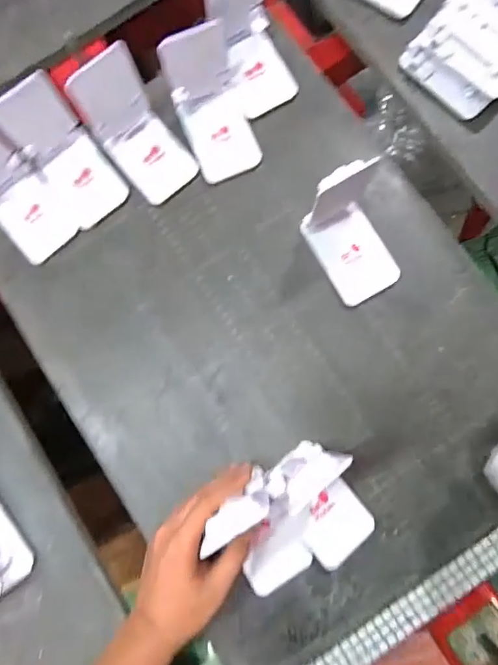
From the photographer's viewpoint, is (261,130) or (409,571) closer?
(409,571)

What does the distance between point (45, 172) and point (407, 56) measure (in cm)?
42.9

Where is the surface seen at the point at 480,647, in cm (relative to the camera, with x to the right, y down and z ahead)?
(22.8, 31.0, 47.3)

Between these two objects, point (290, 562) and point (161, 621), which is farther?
point (290, 562)

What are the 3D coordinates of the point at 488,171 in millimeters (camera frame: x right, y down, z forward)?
(269, -180, 539)

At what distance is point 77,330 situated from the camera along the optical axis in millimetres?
527

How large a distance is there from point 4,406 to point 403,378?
42.4 cm

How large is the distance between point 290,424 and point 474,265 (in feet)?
0.86

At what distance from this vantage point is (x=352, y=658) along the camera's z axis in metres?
0.46

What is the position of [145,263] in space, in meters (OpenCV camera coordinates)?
(-0.115, -0.076, 0.532)

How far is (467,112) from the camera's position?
0.53 metres

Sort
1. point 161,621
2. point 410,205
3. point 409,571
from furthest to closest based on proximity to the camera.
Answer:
point 410,205 > point 409,571 > point 161,621

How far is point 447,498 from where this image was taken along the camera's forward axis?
0.48 m

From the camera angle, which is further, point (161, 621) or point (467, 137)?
point (467, 137)

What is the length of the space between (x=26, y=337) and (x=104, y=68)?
0.950 ft

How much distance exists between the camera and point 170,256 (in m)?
0.53

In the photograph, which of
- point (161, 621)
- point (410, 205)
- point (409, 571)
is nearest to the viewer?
point (161, 621)

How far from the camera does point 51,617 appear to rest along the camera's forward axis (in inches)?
18.91

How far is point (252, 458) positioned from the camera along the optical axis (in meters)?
0.50

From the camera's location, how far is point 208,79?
1.727ft

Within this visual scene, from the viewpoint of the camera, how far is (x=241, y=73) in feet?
1.81

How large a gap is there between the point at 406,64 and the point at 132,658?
25.12 inches

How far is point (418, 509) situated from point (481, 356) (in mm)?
167
